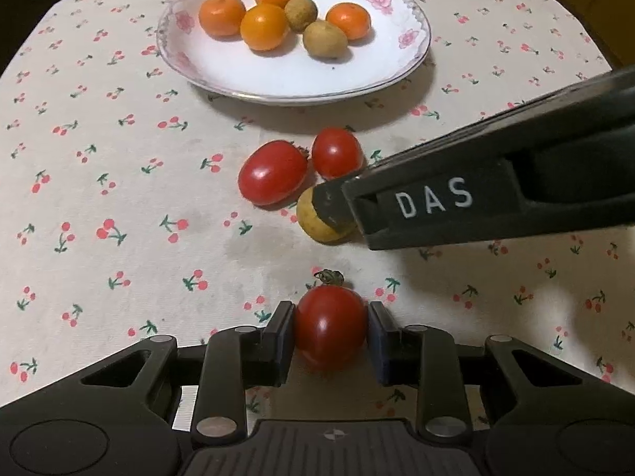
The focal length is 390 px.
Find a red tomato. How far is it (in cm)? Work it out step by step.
Pixel: (330, 332)
Edges: (331, 283), (331, 369)
Span in the image = 369 - 283 = 86 px
Real span ≈ 3.3 cm
Distance from the camera = focal length × real span / span in the image = 390 × 3.3 / 86 = 15.0 cm
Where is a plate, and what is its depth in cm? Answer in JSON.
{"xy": [231, 75], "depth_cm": 23.4}
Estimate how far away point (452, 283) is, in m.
0.19
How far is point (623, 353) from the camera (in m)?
0.18
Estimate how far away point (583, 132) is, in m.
0.05
